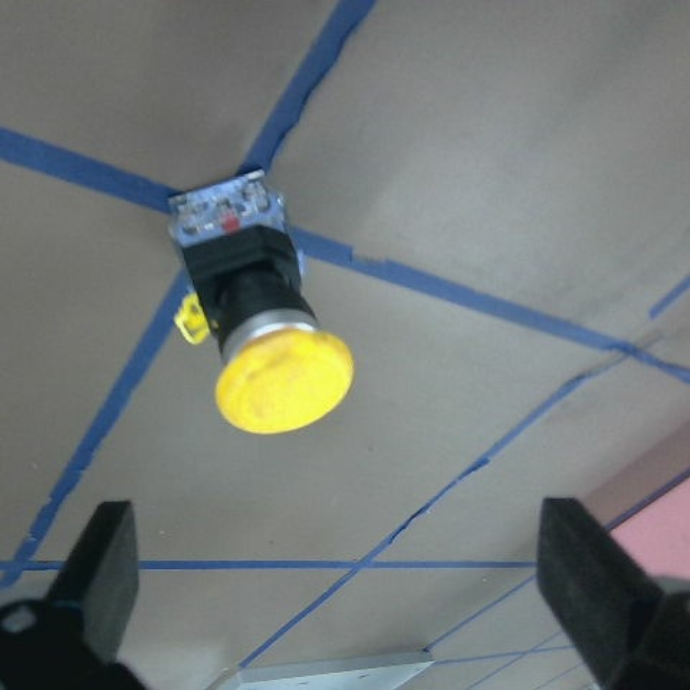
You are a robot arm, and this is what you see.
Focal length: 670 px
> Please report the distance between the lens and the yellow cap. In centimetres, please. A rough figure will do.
Approximately 17 centimetres.
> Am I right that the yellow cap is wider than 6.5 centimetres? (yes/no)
No.
